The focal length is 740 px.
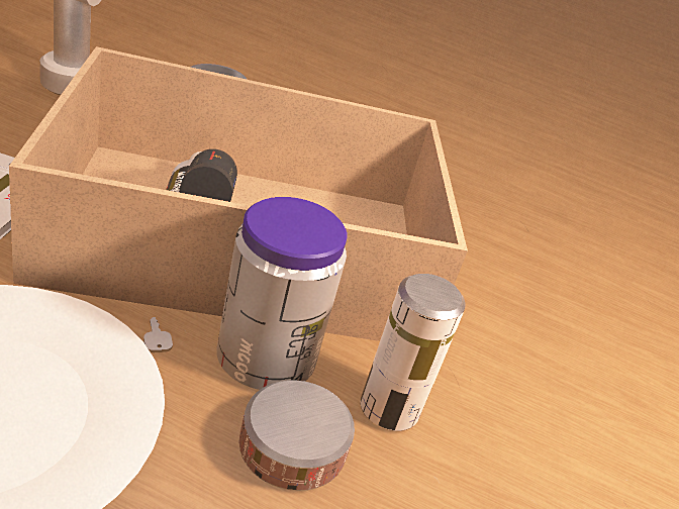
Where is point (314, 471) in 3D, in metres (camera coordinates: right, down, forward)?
(-0.018, 0.157, 0.536)

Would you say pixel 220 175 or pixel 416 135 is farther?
pixel 416 135

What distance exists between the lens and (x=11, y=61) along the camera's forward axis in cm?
99.2

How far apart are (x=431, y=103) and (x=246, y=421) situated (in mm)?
783

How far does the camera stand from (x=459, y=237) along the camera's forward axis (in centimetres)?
65.7

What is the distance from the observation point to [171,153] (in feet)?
2.855

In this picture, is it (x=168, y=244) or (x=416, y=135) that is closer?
(x=168, y=244)

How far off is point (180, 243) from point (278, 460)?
0.690 feet

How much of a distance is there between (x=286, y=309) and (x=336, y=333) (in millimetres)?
144

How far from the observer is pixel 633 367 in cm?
75.9

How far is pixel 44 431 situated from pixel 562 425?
43.4cm

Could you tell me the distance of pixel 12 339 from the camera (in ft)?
1.985

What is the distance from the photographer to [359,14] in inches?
58.55

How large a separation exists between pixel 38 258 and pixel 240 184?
0.278 meters

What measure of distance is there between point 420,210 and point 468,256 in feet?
0.301

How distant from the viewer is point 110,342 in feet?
2.014

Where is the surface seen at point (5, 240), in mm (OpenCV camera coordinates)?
(-310, -13, 705)

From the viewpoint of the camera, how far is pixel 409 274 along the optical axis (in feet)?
2.158

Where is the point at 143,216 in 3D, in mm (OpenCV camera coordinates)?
(-162, -31, 621)

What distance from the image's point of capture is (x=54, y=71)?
3.043ft
